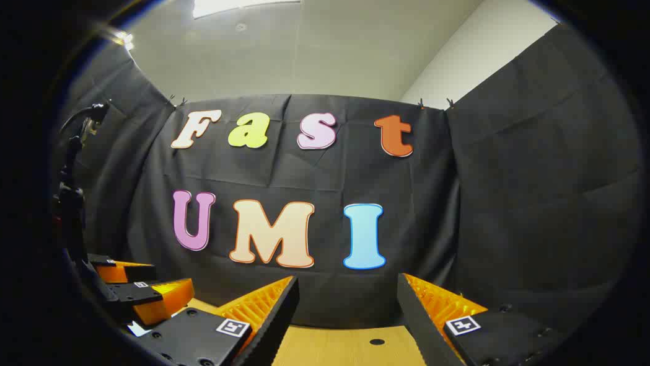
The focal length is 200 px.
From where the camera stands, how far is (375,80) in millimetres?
2210

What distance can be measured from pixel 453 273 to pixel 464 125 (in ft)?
2.931

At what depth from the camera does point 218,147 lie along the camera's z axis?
952mm

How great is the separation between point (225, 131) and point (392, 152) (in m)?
0.921

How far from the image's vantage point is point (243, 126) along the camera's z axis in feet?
3.307

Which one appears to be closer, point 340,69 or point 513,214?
point 513,214

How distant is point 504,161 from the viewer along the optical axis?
0.578 metres

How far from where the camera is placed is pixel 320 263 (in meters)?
0.733

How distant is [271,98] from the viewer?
1.095 meters

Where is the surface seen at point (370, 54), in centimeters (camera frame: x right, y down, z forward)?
(46.2, -169.2, 178.5)

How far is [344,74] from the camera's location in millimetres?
2159

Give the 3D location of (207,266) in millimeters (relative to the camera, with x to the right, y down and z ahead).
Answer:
(-551, 414, 709)

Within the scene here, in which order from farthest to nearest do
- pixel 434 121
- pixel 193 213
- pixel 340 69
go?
pixel 340 69
pixel 434 121
pixel 193 213

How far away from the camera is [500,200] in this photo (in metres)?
0.570

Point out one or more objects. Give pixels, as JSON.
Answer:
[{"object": "dark stand", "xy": [70, 201]}, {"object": "table", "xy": [349, 364]}]

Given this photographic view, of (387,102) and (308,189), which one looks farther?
(387,102)

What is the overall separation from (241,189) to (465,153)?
1127 mm

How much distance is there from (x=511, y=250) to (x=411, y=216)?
18.88 inches
